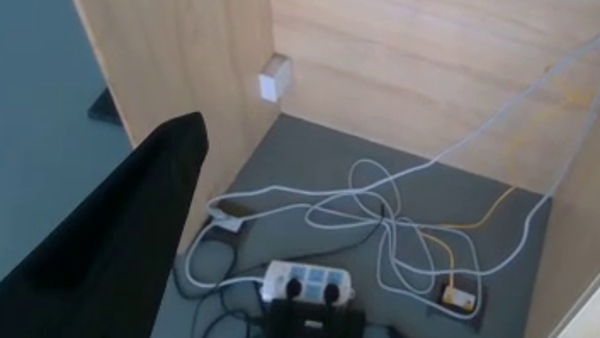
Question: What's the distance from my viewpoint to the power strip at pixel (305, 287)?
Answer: 1155 mm.

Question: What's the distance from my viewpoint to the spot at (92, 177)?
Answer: 1378 mm.

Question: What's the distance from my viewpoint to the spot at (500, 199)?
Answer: 1267 mm.

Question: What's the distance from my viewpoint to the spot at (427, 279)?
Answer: 1173 mm.

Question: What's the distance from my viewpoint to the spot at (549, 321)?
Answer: 905 mm.

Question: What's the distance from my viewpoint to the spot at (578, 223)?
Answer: 914 mm.

